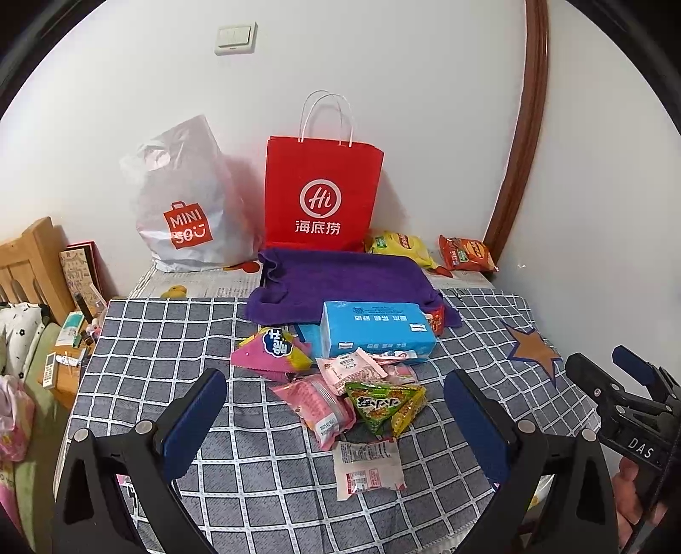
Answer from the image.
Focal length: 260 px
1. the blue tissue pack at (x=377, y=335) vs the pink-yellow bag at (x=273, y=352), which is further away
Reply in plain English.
The more distant is the blue tissue pack.
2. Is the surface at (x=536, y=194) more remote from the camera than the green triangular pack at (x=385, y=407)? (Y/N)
Y
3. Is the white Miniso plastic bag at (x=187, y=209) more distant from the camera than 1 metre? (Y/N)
N
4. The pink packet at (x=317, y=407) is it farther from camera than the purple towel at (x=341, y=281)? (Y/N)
N
